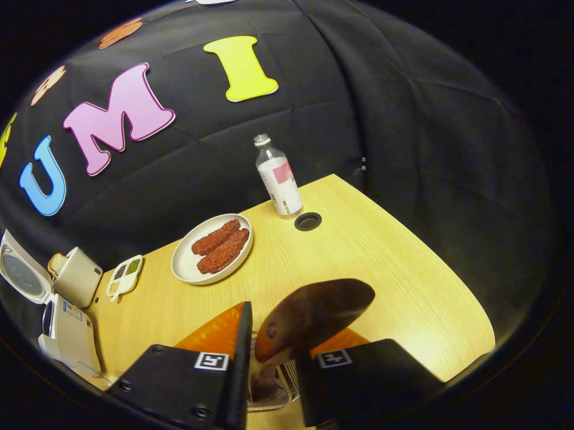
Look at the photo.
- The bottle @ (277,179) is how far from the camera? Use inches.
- About 14.5 in from the camera.
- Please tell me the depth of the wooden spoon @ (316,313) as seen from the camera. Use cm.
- Somewhere near 5.9 cm.
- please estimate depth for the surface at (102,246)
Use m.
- Maybe 0.490 m.
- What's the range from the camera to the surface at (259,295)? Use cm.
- The camera is 27.6 cm from the surface at (259,295).
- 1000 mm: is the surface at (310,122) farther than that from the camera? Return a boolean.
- false
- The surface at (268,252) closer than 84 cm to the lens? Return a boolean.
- true
